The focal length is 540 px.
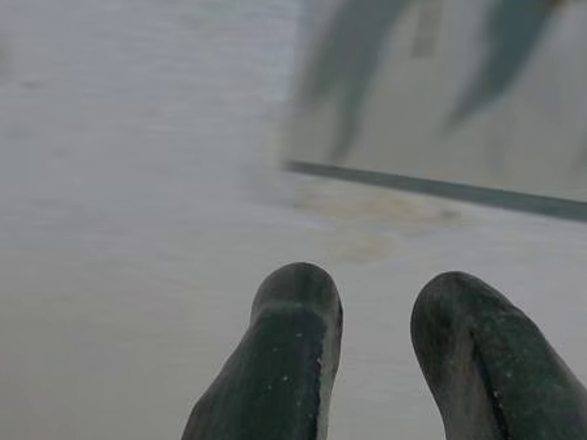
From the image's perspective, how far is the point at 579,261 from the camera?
0.30 m

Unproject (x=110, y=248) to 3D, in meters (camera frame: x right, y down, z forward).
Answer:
(-0.102, 0.016, 0.309)

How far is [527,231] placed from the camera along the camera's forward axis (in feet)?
0.97

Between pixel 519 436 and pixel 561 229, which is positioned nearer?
pixel 519 436

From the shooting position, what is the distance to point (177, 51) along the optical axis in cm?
26.6

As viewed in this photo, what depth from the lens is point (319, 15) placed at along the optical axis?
25.2 cm

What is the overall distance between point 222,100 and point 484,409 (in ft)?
0.76

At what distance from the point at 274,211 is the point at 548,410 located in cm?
24.2

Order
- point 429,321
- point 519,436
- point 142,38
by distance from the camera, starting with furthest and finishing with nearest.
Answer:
point 142,38 > point 429,321 > point 519,436

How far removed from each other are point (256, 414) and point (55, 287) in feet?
0.96

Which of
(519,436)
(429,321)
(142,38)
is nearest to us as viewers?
(519,436)

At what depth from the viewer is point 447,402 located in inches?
3.30

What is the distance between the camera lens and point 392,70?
0.26 meters

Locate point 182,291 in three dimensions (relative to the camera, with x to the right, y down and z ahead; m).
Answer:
(-0.064, 0.042, 0.319)

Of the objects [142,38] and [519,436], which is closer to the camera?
[519,436]

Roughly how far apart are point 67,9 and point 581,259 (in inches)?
11.91

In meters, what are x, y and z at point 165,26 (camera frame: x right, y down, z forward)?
(-0.059, -0.090, 0.262)

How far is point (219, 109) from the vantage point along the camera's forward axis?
0.28 meters

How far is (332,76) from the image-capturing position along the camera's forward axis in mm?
263

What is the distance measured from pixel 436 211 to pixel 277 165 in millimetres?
91

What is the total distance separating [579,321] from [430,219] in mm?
126

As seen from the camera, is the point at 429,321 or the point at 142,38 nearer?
the point at 429,321

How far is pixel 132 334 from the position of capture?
13.09 inches
